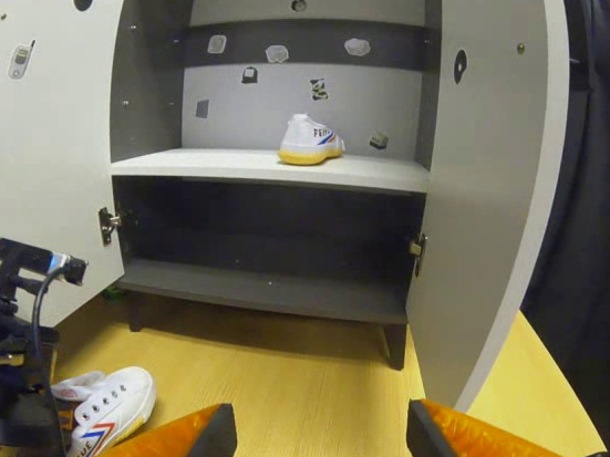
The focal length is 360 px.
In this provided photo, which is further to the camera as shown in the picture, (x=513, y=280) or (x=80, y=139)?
(x=80, y=139)

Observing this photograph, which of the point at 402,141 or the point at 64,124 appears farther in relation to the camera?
the point at 402,141

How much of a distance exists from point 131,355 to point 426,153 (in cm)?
61.5

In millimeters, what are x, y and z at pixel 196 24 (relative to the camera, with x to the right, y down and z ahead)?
(-242, -516, 633)

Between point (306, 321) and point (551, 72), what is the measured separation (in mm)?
595

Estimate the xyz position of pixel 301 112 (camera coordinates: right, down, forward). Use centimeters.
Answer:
(-0.8, -26.5, 67.4)

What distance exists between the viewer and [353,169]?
0.46 meters

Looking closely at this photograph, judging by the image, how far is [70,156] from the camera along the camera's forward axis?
15.17 inches

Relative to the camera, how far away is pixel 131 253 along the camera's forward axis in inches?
22.49

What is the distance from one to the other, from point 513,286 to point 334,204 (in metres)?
0.55

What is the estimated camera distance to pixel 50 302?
1.190 feet

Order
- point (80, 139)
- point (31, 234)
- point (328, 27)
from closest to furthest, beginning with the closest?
point (31, 234) → point (80, 139) → point (328, 27)

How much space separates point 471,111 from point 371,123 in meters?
0.41

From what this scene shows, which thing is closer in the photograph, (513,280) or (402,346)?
(513,280)

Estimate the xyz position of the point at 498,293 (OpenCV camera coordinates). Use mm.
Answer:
(118, 44, 188)

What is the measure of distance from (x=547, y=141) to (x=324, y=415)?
44.1cm

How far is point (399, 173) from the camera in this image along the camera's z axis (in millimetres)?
460

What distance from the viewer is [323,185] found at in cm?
71.0

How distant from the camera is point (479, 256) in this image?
0.23 meters

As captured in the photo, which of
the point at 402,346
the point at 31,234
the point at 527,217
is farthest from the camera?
the point at 402,346

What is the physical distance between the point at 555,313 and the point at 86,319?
1259 millimetres

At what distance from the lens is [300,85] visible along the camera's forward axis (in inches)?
25.75

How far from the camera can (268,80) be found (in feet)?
2.16
